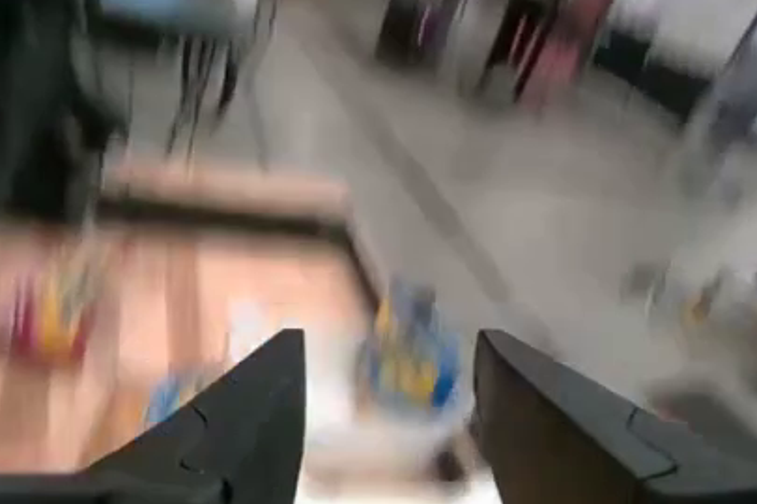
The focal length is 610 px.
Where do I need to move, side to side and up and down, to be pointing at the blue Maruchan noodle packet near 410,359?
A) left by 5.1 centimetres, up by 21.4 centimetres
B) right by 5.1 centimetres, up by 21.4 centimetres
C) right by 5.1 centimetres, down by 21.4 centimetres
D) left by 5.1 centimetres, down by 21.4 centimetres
C)
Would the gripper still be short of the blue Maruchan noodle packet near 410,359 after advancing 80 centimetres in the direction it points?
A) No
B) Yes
A)
